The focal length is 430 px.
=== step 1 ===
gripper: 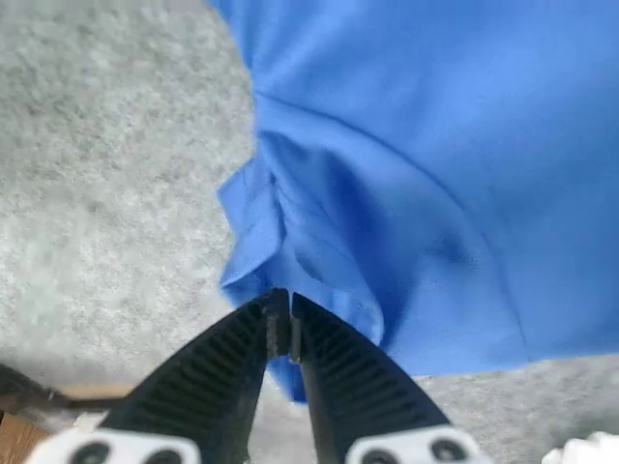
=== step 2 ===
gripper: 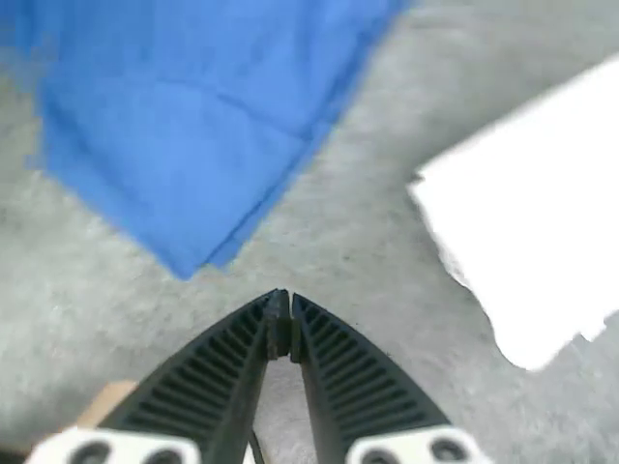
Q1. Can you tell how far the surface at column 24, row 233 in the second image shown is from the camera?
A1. 237 mm

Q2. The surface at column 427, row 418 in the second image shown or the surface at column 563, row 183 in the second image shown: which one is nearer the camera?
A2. The surface at column 427, row 418 in the second image shown

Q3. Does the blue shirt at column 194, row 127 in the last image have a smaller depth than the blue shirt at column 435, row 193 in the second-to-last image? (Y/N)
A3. N

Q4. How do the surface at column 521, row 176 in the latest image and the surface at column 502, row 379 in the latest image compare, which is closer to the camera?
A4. The surface at column 521, row 176 in the latest image

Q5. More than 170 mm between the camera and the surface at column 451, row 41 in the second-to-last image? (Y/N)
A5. N

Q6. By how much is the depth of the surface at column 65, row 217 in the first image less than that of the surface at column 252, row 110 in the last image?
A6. 75 mm

